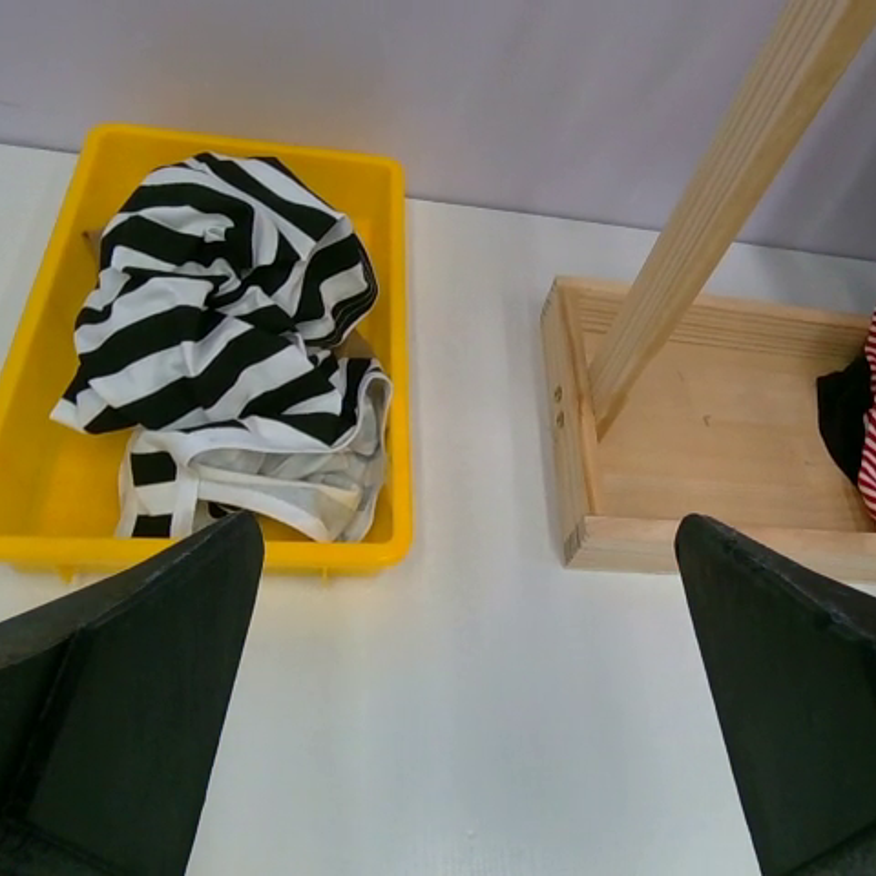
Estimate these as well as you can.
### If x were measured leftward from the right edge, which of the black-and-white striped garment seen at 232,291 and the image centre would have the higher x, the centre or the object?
The object

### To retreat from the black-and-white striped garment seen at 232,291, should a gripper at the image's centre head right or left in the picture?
Right

